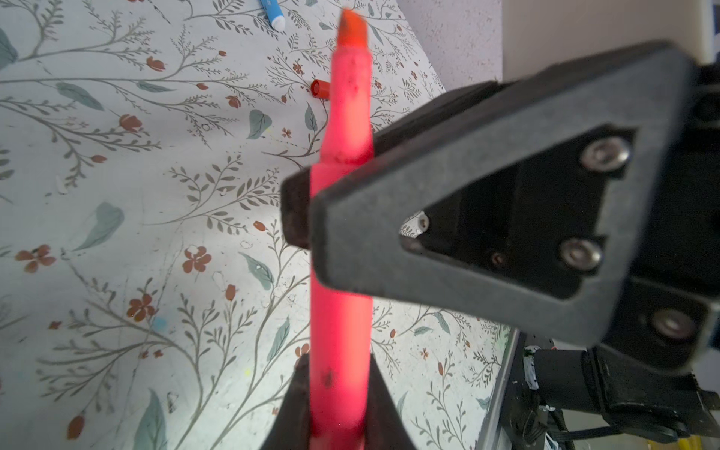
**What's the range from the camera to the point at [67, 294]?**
approximately 124mm

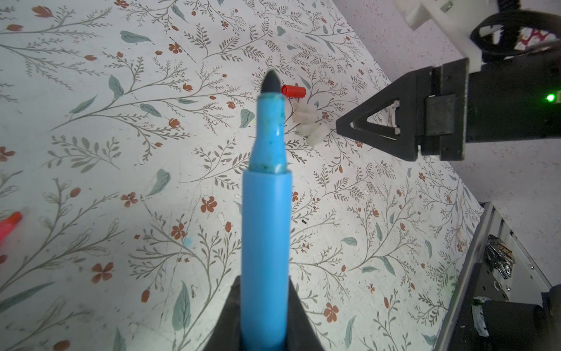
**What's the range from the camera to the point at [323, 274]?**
approximately 224mm

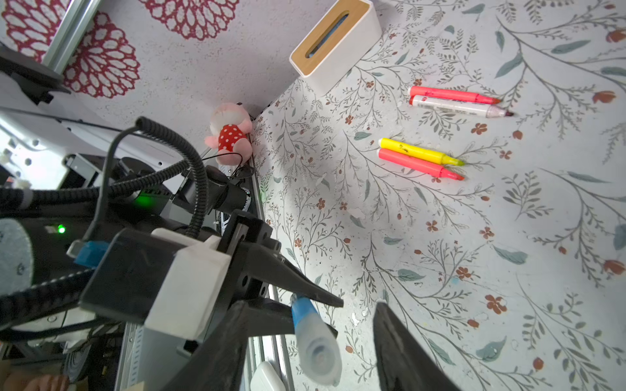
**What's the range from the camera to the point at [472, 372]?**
approximately 216mm

